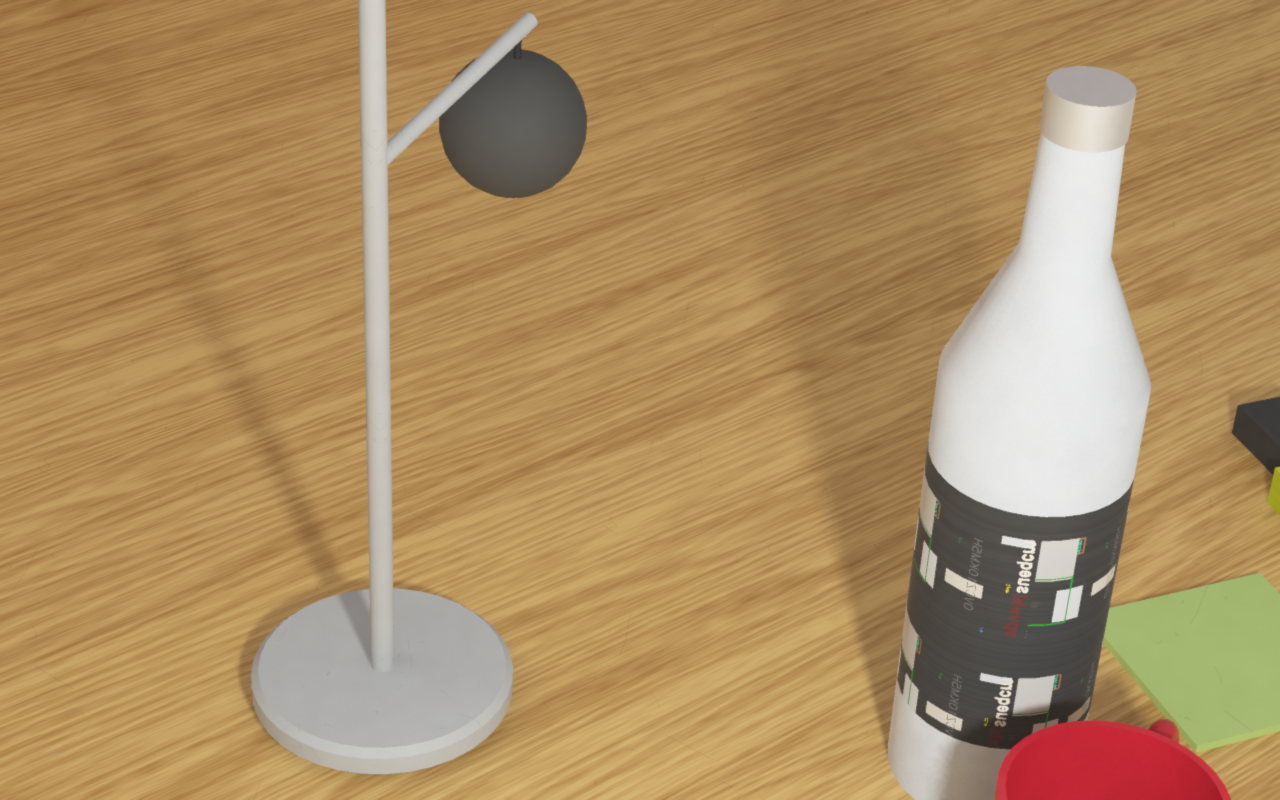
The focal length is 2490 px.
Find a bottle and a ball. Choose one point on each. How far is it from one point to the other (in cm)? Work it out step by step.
Bottle: at (1026, 470), depth ≈ 87.5 cm
Ball: at (516, 127), depth ≈ 92.5 cm
Difference in the image plane ≈ 22.1 cm
Depth difference = 92.5 - 87.5 = 5.0 cm
Straight-line distance = √(difference in the image plane² + depth difference²) = √(22.1² + 5.0²) = 22.7 cm
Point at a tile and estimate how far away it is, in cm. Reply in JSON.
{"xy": [1206, 658], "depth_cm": 105.4}
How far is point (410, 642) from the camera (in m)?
1.023
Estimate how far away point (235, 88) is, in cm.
145.6
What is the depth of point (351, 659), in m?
1.013
